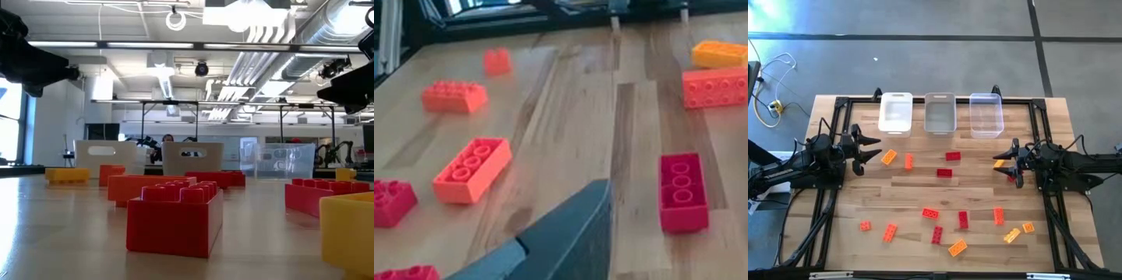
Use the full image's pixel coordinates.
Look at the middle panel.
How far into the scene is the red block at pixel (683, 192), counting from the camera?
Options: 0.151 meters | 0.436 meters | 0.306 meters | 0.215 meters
0.306 meters

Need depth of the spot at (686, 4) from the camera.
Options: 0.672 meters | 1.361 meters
0.672 meters

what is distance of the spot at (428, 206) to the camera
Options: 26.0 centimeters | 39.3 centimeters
39.3 centimeters

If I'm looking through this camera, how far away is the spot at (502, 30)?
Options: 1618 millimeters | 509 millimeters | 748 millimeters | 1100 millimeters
748 millimeters

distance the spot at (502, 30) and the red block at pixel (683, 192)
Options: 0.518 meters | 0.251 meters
0.518 meters

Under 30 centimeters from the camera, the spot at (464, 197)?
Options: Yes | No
No

